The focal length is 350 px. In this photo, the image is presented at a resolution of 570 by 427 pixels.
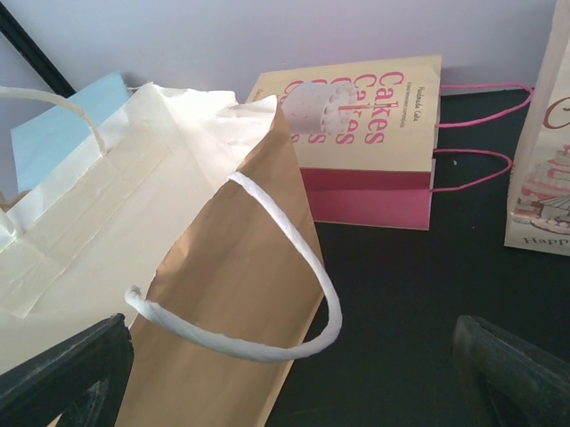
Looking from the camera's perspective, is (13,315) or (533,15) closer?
(13,315)

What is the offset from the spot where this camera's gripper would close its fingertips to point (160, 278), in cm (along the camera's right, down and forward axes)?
(-5.6, -0.5, 5.6)

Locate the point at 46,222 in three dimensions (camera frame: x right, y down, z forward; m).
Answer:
(-0.146, 0.005, 0.215)

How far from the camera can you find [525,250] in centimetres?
37.5

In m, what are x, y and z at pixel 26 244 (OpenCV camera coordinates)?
(-0.154, 0.018, 0.208)

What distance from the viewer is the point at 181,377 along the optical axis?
193 millimetres

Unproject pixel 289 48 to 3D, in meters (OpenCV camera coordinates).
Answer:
(0.015, -0.290, 0.605)

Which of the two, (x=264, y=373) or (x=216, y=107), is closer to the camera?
(x=216, y=107)

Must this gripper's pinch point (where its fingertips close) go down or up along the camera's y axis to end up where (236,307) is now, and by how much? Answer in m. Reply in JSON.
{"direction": "down", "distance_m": 0.028}

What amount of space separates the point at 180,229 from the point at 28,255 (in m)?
0.130

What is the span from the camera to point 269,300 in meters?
0.276

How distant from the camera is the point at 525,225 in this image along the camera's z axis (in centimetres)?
34.5

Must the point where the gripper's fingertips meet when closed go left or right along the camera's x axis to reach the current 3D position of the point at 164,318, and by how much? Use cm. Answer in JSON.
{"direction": "left", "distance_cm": 3.6}

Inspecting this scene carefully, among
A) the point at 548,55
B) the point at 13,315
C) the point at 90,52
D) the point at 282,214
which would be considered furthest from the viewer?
the point at 90,52

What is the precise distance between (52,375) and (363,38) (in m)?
0.610

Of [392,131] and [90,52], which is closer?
[392,131]

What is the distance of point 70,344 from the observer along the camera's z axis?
7.3 cm

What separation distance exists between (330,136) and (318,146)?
20mm

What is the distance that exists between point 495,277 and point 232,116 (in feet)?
1.052

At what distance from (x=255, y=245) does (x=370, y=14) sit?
1.529 feet

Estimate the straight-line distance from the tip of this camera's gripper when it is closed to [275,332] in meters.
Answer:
0.227

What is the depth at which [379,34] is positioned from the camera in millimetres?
545

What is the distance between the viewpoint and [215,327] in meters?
0.212

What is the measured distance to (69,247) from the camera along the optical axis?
234mm

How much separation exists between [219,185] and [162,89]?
11.0cm

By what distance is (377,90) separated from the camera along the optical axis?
447mm

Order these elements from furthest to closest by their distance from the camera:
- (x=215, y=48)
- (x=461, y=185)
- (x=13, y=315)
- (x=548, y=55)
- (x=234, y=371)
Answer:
(x=215, y=48) → (x=461, y=185) → (x=548, y=55) → (x=234, y=371) → (x=13, y=315)
